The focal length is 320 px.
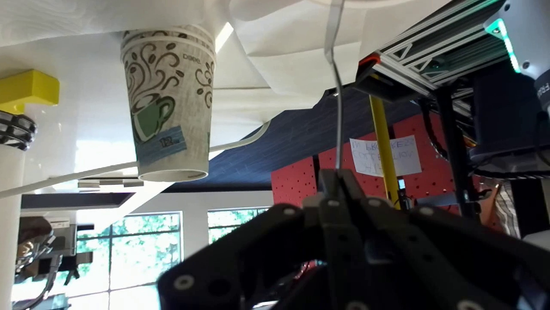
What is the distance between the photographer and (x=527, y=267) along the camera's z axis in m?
0.09

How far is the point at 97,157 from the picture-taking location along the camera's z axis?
0.68m

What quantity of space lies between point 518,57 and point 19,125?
0.67m

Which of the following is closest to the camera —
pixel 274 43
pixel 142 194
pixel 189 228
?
pixel 274 43

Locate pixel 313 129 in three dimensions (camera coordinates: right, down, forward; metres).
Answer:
(0.380, -0.280, 3.327)

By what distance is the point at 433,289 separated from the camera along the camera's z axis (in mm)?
75

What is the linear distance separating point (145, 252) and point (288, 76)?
6032 mm

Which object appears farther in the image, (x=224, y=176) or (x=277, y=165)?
(x=224, y=176)

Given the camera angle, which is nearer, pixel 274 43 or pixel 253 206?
pixel 274 43

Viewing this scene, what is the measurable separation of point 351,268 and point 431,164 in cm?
337.9

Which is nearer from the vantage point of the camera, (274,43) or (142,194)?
(274,43)

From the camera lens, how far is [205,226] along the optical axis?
20.123 feet

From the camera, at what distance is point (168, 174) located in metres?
0.29

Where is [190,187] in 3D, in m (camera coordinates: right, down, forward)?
(-1.600, 0.585, 5.776)

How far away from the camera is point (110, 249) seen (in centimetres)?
535.5

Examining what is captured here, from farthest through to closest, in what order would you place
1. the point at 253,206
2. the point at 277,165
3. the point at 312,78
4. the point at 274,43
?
the point at 253,206
the point at 277,165
the point at 312,78
the point at 274,43

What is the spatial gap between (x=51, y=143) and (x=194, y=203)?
18.924ft

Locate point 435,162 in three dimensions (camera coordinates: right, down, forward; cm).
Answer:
(154.7, 6.0, 308.1)

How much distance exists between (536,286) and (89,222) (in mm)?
2743

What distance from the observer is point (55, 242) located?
2.08 metres

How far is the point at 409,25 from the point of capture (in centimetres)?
32.3

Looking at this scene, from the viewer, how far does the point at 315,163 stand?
4.52 m

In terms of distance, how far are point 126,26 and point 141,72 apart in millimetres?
37
